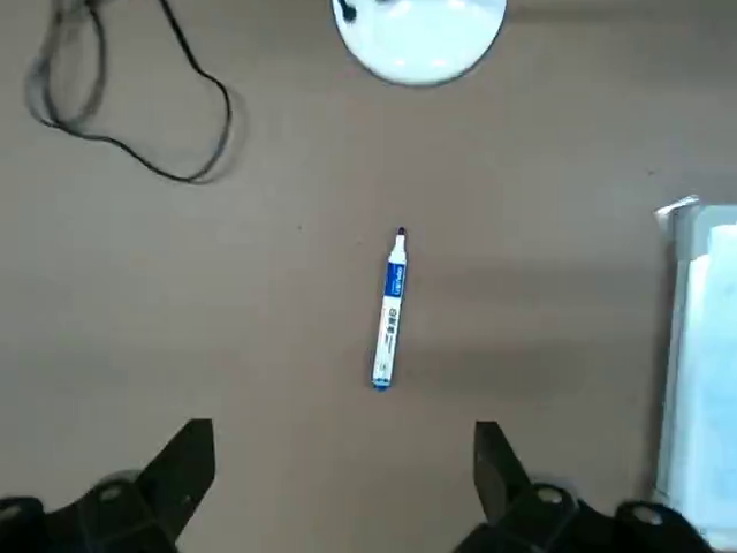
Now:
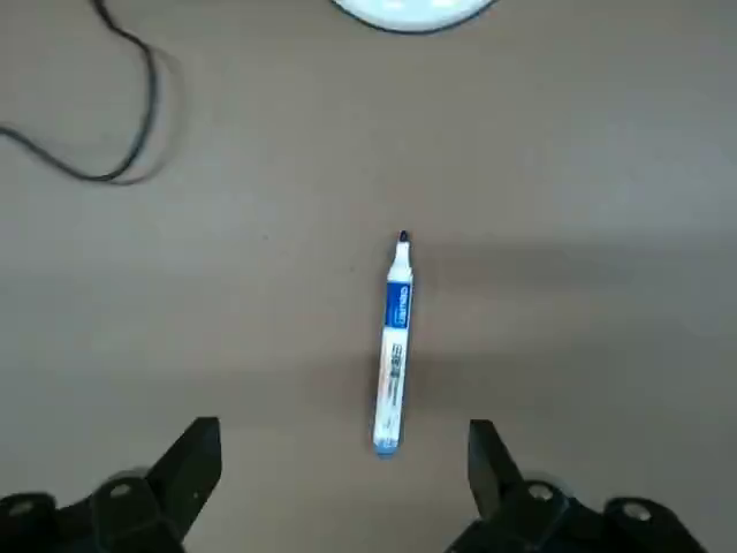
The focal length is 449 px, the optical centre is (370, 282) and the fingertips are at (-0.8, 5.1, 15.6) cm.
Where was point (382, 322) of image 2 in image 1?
[383, 292]
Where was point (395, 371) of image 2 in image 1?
[391, 328]
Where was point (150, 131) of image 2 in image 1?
[224, 145]
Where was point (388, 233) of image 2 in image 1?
[390, 228]
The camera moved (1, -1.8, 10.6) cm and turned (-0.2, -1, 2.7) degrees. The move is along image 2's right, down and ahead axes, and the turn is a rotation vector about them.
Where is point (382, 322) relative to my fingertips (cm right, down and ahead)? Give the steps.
Same point in image 1: (383, 292)
Lens distortion: small
Without the rotation = (383, 292) rotated by (0.2, 1, -2.7) degrees = (391, 290)
Disparity in y = 290 - 322 = -32 px
Pixels from centre = 290 - 282 = 8 px
Depth = (focal length * move down - pixels from centre * move ahead) / disparity = (449 * (-1.8) - 8 * 10.6) / (-32) = (-808.2 - 84.8) / (-32) = -893 / (-32) = 27.9 cm
Right of the camera = (x - centre x) * depth / focal length = (382 - 370) * 27.9 / 449 = 0.7 cm
Down from the camera = (y - centre y) * depth / focal length = (322 - 282) * 27.9 / 449 = 2.5 cm
Offset = (right, down, depth) - fingertips = (0.7, 2.5, 27.9) - (-0.8, 5.1, 15.6) = (1.5, -2.6, 12.3) cm
Between the fingers? no
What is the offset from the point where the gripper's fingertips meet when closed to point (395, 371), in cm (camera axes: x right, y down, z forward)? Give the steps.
Same point in image 1: (391, 328)
Lens distortion: small
Without the rotation = (391, 328) rotated by (0.2, 1, -2.7) degrees = (401, 325)
Disparity in y = 325 - 371 = -46 px
Pixels from centre = 325 - 282 = 43 px
Depth = (focal length * move down - pixels from centre * move ahead) / disparity = (449 * (-1.8) - 43 * 10.6) / (-46) = (-808.2 - 455.8) / (-46) = -1264 / (-46) = 27.5 cm
Right of the camera = (x - centre x) * depth / focal length = (395 - 370) * 27.5 / 449 = 1.5 cm
Down from the camera = (y - centre y) * depth / focal length = (371 - 282) * 27.5 / 449 = 5.5 cm
Offset = (right, down, depth) - fingertips = (1.5, 5.5, 27.5) - (-0.8, 5.1, 15.6) = (2.3, 0.4, 11.9) cm
Between the fingers? no
